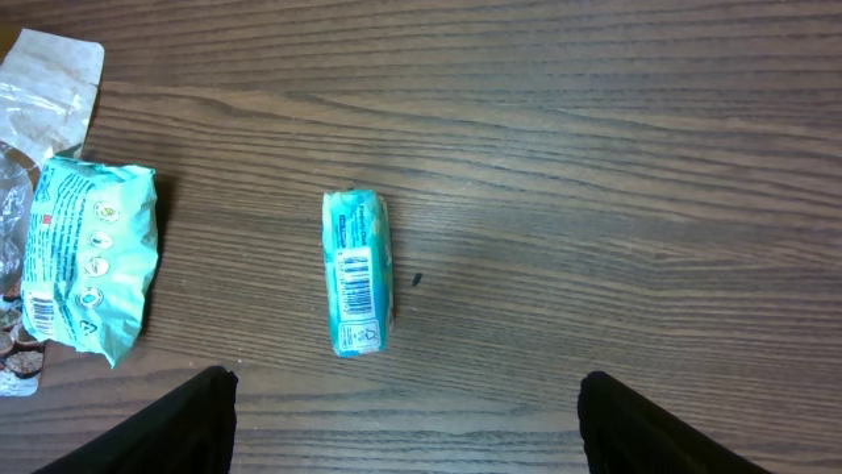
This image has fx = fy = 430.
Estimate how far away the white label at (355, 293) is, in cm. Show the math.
Real size ≈ 3.2 cm
Opposite edges: (352, 249), (358, 320)
Apparent size = √((358 - 352)² + (320 - 249)²) = 71 px
Distance from the camera = focal length × real size / apparent size = 430 × 3.2 / 71 = 19.4 cm
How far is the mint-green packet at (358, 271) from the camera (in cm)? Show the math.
Real size ≈ 7.2 cm
Opposite edges: (353, 191), (363, 351)
Apparent size = √((363 - 353)² + (351 - 191)²) = 160 px
Distance from the camera = focal length × real size / apparent size = 430 × 7.2 / 160 = 19.4 cm
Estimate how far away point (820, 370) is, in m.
0.213
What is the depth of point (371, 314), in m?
0.193
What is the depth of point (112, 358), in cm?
23.8
